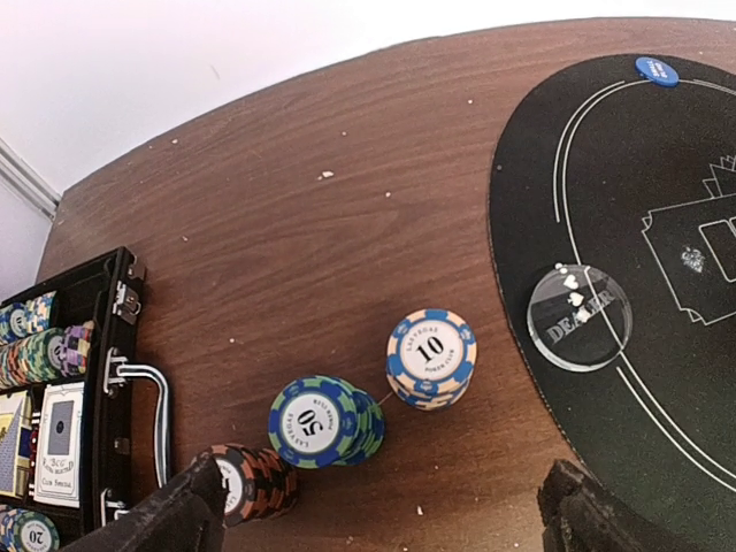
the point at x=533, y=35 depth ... 13.5 inches.
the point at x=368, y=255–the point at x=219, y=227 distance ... 5.1 inches.
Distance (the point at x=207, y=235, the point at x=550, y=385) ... 10.4 inches.
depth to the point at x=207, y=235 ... 11.2 inches.
